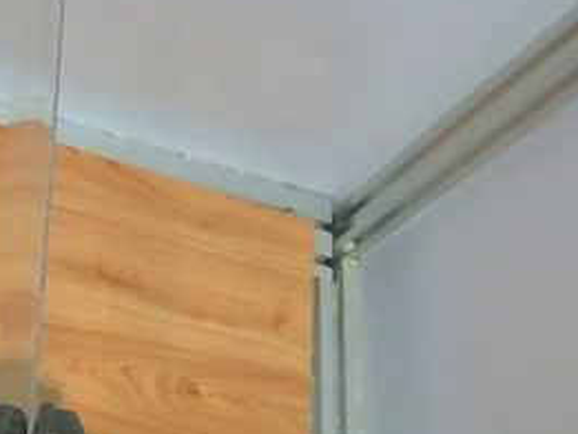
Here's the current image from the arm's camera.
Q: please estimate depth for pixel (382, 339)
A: ~70.6 cm
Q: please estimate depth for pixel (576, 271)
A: ~57.0 cm
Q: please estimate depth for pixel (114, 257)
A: ~61.5 cm
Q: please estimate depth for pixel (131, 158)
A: ~66.2 cm
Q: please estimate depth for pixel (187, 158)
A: ~69.0 cm
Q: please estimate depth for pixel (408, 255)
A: ~70.7 cm
